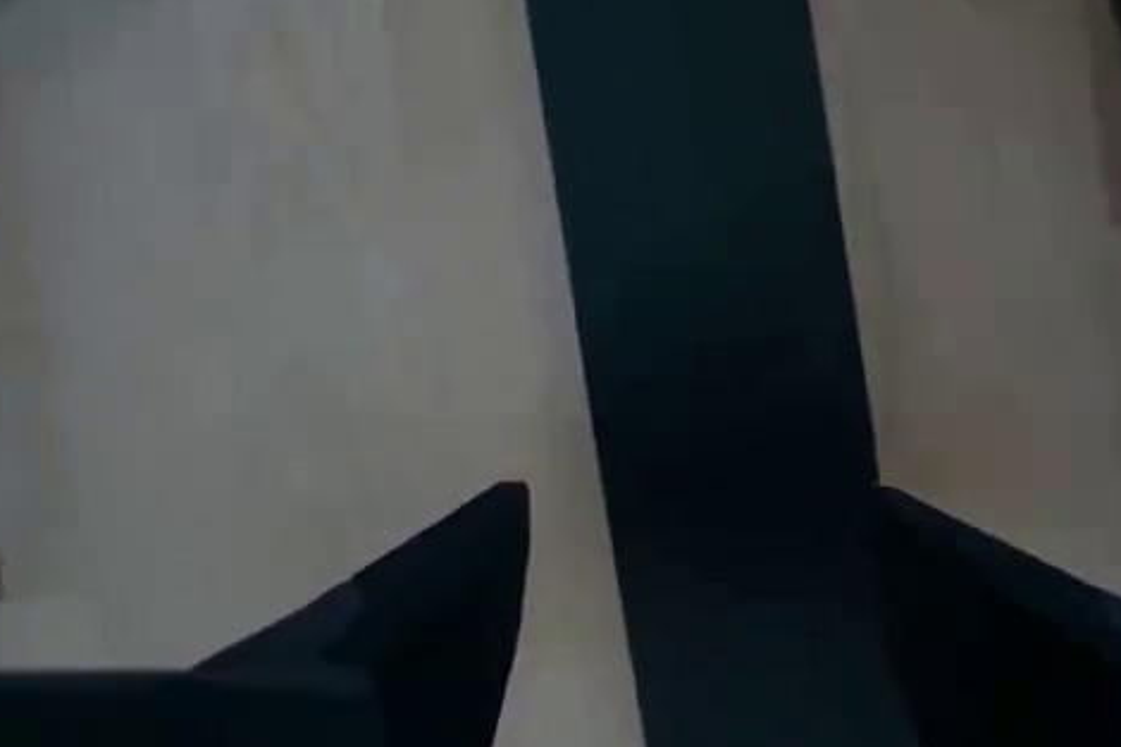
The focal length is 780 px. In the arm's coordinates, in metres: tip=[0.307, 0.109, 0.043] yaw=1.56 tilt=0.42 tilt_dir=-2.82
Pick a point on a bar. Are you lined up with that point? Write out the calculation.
Bar: pixel (697, 340)
Spot straight below the gripper: (701, 490)
Gap right in the picture ≈ 0.000 m
Gap up in the picture ≈ 0.029 m
Picture right, in the arm's axes = (cos(yaw), sin(yaw)) = (cos(1.56), sin(1.56)) = (0.011, 1.000)
Picture up, in the arm's axes = (-sin(yaw), cos(yaw)) = (-1.000, 0.011)
Move = gap right × picture right + gap up × picture up = 0.000 × (0.011, 1.000) + 0.029 × (-1.000, 0.011) = (-0.029, 0.000) m
Target = tip + move = (0.307, 0.109) + (-0.029, 0.000) = (0.278, 0.109) m
Length of the move = √((-0.029)² + 0.000²) = 0.029 m
Lined up (within 0.02 m)? 0.029 ≥ 0.02, so no
